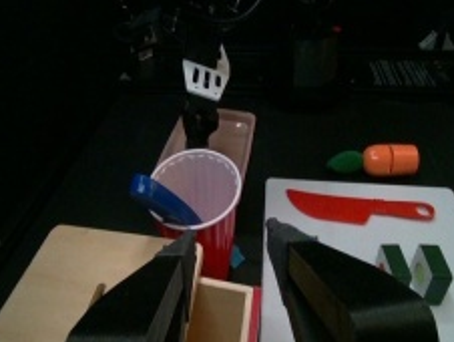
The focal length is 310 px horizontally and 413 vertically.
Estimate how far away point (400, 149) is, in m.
0.445
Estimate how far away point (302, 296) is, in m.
0.119
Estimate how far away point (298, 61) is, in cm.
58.9
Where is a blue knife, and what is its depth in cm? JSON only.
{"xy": [149, 196], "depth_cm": 23.6}
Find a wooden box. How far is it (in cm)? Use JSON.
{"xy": [41, 330], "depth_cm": 21.3}
